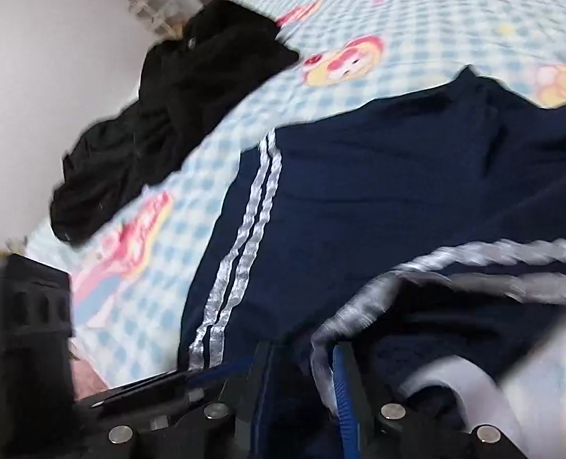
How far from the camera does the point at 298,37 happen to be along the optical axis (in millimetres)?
468

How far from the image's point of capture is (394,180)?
0.633 ft

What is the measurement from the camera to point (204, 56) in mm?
373

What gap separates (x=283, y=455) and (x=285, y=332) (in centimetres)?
6.8

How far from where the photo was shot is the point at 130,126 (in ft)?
1.758

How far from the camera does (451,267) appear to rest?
0.128 meters

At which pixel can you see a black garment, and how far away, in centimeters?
[179,110], 37.7 centimeters

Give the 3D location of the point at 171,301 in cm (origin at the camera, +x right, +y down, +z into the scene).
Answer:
(-8.5, 5.2, 22.7)

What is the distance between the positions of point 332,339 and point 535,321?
0.321 ft

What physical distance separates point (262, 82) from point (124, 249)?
0.271 m

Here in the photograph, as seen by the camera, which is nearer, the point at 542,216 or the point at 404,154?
the point at 542,216

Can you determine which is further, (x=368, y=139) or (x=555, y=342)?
(x=368, y=139)

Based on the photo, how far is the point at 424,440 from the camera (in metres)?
0.056

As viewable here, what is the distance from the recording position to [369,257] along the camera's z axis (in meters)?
0.170

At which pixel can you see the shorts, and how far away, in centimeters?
[406,203], 17.9 centimeters

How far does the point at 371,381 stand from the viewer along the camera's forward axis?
84mm

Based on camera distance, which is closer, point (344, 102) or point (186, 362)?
point (186, 362)

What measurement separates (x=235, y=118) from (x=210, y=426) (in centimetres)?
33.4

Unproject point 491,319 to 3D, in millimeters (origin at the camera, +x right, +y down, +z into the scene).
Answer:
(93, 37, 116)
